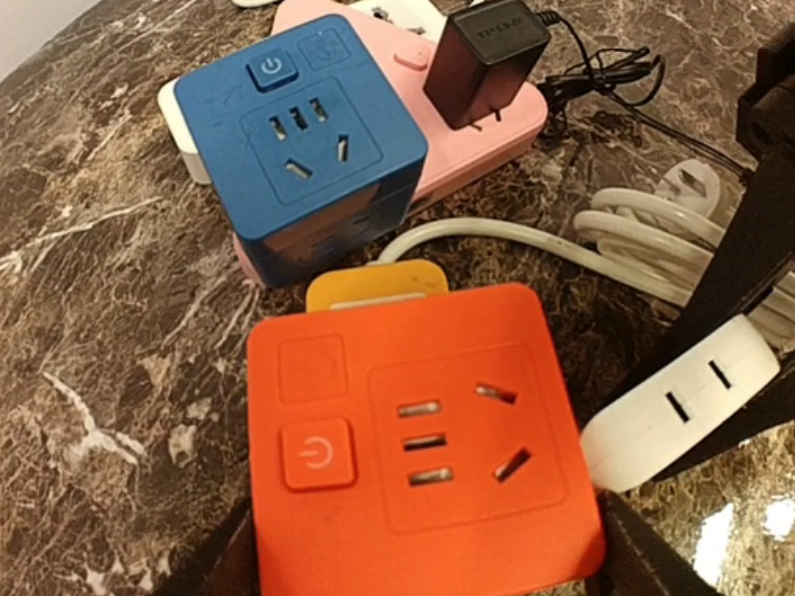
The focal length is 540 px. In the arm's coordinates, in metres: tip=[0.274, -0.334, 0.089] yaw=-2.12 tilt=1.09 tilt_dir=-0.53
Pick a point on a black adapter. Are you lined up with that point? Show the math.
Black adapter: at (493, 43)
Spot straight below the gripper: (435, 527)
Gap right in the image ≈ 0.023 m
Gap up in the image ≈ 0.154 m
Image right, in the arm's axes = (cos(yaw), sin(yaw)) = (cos(-2.12), sin(-2.12)) = (-0.522, -0.853)
Image up, in the arm's axes = (-sin(yaw), cos(yaw)) = (0.853, -0.522)
Move = gap right · image right + gap up · image up = 0.023 · (-0.522, -0.853) + 0.154 · (0.853, -0.522) = (0.119, -0.100) m
Goal = tip + move = (0.274, -0.334) + (0.119, -0.100) = (0.393, -0.434) m
Distance to move = √(0.119² + (-0.100)²) = 0.155 m
Lined up (within 0.02 m)? 0.155 ≥ 0.02, so no
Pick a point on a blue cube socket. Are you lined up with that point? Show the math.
Blue cube socket: at (312, 149)
Spot straight below the gripper: (435, 527)
Gap right in the image ≈ -0.031 m
Gap up in the image ≈ 0.093 m
Image right, in the arm's axes = (cos(yaw), sin(yaw)) = (cos(-2.12), sin(-2.12)) = (-0.522, -0.853)
Image up, in the arm's axes = (-sin(yaw), cos(yaw)) = (0.853, -0.522)
Move = gap right · image right + gap up · image up = -0.031 · (-0.522, -0.853) + 0.093 · (0.853, -0.522) = (0.096, -0.022) m
Goal = tip + move = (0.274, -0.334) + (0.096, -0.022) = (0.370, -0.356) m
Distance to move = √(0.096² + (-0.022)²) = 0.098 m
Lined up (within 0.02 m)? 0.098 ≥ 0.02, so no
